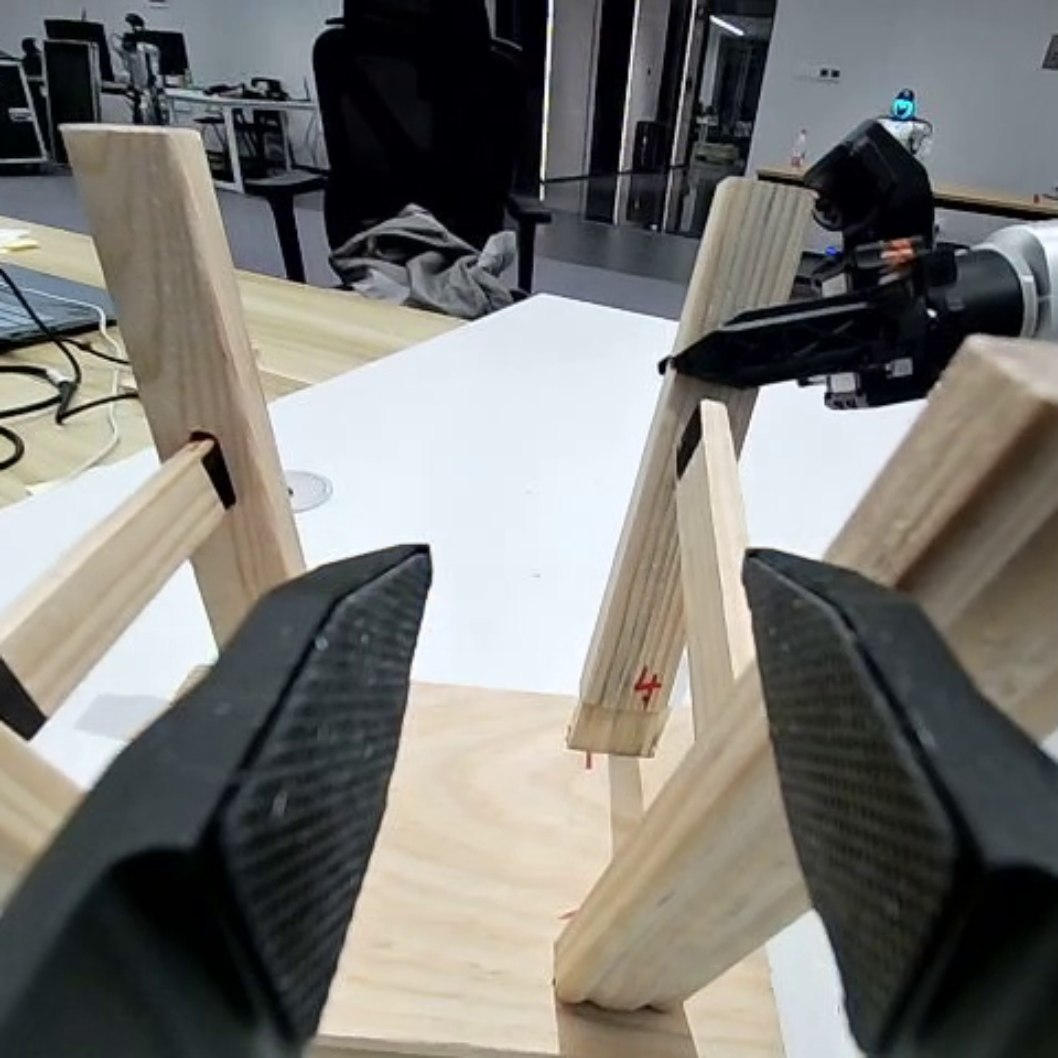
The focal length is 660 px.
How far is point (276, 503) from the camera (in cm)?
21.2
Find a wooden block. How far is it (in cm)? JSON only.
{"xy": [144, 177], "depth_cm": 16.7}
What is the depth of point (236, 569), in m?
0.22
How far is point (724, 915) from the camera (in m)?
0.15
